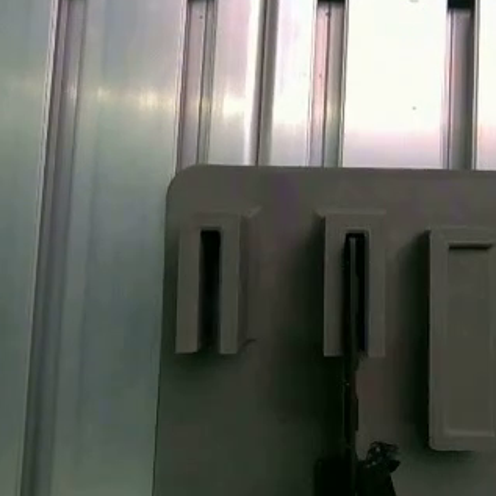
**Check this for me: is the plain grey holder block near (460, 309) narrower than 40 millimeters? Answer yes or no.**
yes

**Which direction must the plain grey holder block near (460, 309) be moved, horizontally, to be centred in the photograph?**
left

